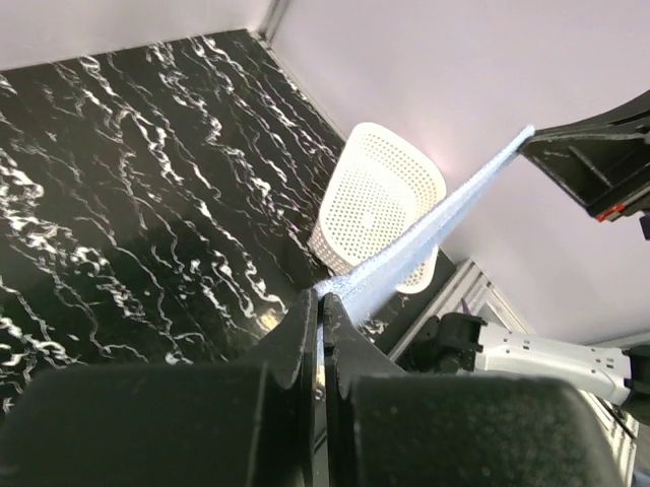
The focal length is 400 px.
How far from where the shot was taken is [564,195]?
745mm

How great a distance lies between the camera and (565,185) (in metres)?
0.311

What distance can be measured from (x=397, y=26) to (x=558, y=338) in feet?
2.509

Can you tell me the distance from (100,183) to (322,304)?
58.8cm

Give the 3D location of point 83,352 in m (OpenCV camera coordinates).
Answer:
(-0.303, 0.132, 0.490)

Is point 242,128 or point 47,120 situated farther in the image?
point 242,128

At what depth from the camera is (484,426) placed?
31mm

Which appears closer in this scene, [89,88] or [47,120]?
[47,120]

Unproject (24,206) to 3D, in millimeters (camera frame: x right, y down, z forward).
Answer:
(-408, -55, 529)

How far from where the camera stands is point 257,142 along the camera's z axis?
77.5cm

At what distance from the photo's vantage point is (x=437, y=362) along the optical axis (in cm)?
63.4

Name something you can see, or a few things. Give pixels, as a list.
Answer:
- towel [427, 231]

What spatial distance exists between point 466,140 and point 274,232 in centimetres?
43.7

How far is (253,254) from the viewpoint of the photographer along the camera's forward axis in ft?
2.182

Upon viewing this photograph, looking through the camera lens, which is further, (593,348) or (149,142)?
(149,142)

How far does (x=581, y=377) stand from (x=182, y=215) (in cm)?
62.8

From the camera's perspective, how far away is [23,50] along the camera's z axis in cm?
59.4

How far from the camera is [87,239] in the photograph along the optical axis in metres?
0.549
